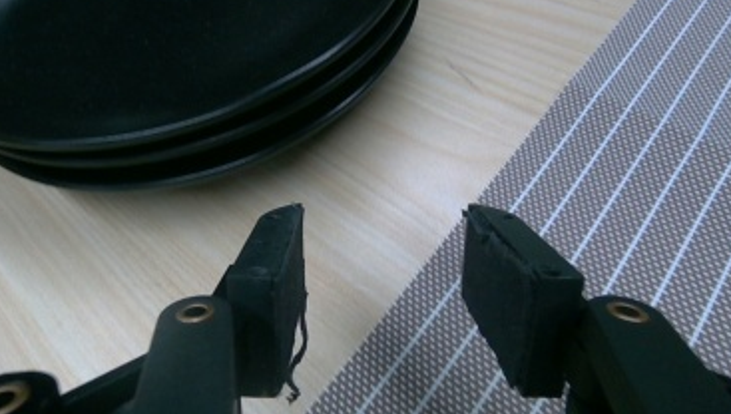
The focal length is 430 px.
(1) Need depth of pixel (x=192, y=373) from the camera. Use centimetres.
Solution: About 5.5 centimetres.
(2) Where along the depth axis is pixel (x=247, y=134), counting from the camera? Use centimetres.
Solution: About 14.4 centimetres.
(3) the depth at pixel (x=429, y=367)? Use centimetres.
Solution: About 13.3 centimetres.
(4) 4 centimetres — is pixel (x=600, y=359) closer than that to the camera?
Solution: No.
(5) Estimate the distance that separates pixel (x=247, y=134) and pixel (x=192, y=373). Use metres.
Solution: About 0.102 metres.
